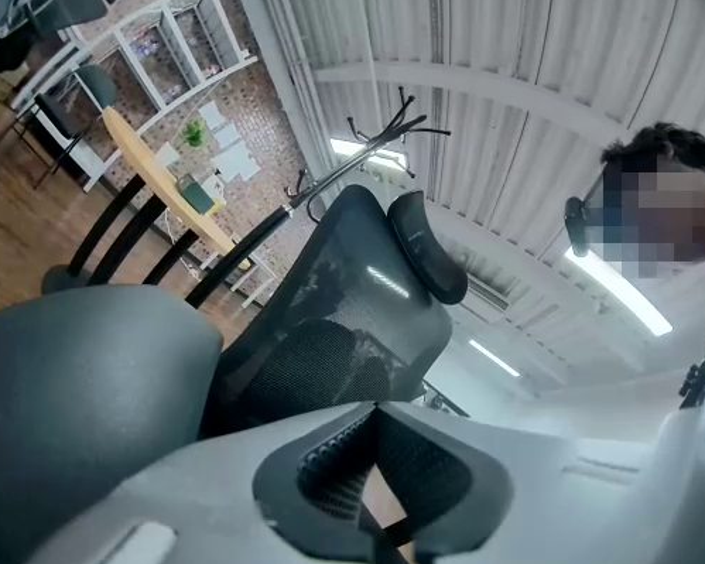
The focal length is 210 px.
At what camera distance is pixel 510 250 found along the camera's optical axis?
2091 millimetres

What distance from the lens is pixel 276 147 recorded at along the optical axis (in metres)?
2.741

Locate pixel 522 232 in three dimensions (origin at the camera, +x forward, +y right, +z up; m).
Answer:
(1.898, 1.832, 0.563)

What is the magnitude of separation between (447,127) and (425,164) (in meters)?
0.560

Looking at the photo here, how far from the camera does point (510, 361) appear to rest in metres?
3.126

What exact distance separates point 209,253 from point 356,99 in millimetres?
2835

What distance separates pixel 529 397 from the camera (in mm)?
2982

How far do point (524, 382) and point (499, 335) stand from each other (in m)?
1.291

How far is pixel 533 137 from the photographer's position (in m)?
1.205

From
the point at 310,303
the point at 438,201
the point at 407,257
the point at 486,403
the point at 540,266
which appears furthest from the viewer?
the point at 486,403

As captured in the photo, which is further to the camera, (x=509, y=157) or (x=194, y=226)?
(x=509, y=157)

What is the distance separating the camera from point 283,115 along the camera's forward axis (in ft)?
8.243

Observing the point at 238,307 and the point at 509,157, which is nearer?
the point at 509,157

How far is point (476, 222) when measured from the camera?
7.639 feet

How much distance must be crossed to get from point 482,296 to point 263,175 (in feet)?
11.825

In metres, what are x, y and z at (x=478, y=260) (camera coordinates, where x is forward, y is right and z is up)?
(2.668, 1.738, 0.309)

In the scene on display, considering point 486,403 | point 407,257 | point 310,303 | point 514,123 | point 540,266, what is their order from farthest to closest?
point 486,403 > point 540,266 > point 514,123 > point 407,257 > point 310,303

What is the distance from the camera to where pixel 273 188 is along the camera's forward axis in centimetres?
309.1

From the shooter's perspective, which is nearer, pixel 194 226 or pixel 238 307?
pixel 194 226

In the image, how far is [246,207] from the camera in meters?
2.977

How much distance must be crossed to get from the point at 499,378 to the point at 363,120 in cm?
485.2

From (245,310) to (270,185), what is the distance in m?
1.924

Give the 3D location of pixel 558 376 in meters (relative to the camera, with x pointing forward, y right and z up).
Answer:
(2.351, 3.295, -1.511)
